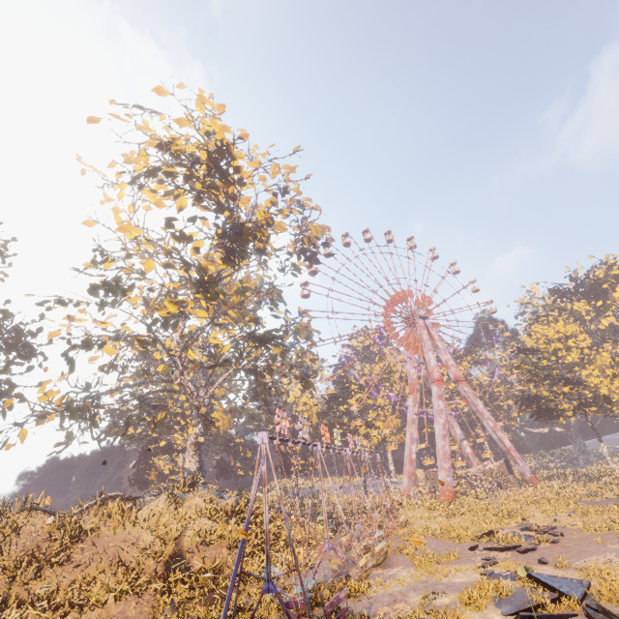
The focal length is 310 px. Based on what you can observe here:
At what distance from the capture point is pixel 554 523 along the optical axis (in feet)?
69.3

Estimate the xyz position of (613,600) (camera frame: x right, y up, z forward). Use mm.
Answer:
(9283, -8870, 9445)

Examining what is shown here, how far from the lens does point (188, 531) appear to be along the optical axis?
17672 mm

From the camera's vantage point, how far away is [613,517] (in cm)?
1966

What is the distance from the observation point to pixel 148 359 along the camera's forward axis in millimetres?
30484

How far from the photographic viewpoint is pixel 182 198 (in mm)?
19688

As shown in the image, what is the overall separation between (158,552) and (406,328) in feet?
159

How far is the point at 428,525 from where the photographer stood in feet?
88.6

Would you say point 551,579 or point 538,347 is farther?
point 538,347

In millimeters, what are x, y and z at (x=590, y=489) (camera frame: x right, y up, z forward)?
(29929, -19215, 32969)

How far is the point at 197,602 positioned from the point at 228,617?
11.8 ft

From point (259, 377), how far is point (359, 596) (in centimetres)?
2239

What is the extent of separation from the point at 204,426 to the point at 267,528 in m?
18.1

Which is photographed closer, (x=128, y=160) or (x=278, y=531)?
(x=128, y=160)

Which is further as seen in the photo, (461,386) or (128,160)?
(461,386)

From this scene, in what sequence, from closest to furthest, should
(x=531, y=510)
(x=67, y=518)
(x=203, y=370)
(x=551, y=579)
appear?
(x=551, y=579)
(x=67, y=518)
(x=531, y=510)
(x=203, y=370)

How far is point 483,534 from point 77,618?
21974mm

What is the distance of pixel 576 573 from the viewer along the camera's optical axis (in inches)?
487

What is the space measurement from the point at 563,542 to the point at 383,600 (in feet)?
38.5

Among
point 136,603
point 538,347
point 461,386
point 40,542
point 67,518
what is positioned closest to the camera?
point 136,603

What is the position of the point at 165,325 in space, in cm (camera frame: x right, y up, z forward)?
(-869, -97, 1873)

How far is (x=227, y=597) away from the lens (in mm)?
7984

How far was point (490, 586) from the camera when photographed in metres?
11.0
